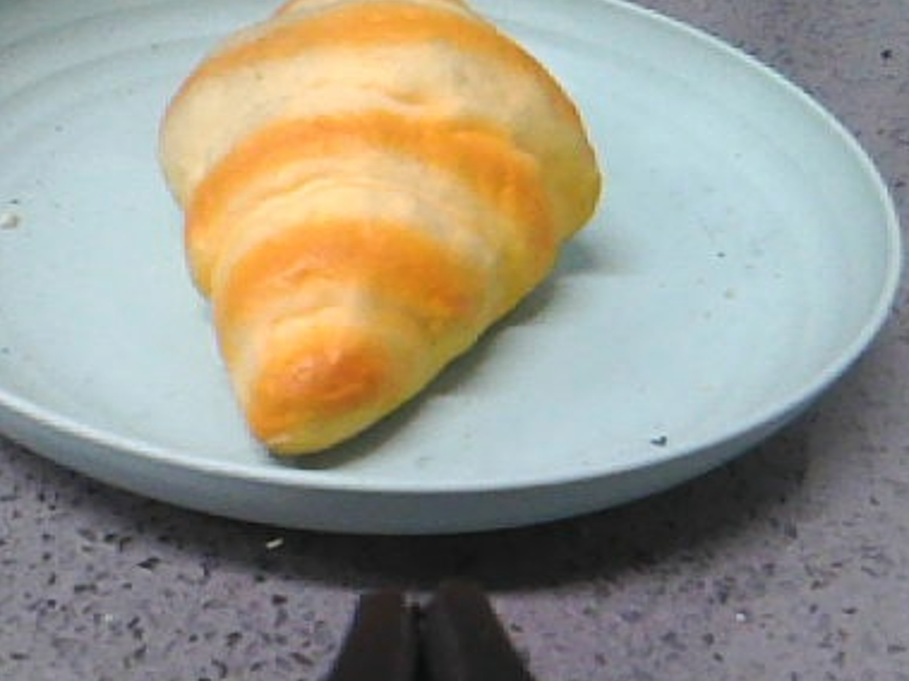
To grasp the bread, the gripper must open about 7.4 cm.
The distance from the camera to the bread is 19.4 cm.
